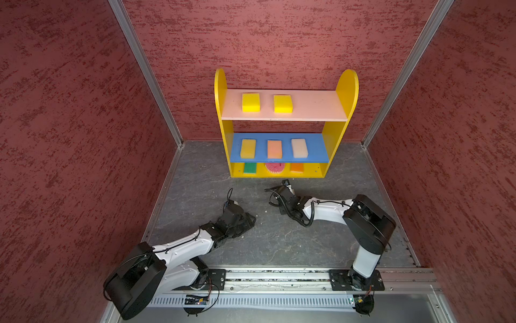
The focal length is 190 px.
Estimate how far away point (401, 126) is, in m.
0.96
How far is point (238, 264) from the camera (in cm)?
79.6
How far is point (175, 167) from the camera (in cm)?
113.1
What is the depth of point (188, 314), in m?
0.69
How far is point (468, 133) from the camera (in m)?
0.65
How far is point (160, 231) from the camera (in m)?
0.87
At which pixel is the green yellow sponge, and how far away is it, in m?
(250, 168), 1.071 m
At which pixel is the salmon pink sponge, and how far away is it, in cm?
(274, 147), 98.3 cm
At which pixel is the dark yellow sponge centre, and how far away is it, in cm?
(248, 150), 98.0 cm
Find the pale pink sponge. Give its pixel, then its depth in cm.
(300, 147), 99.1 cm
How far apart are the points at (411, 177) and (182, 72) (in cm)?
117.8
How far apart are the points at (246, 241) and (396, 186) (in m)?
0.80
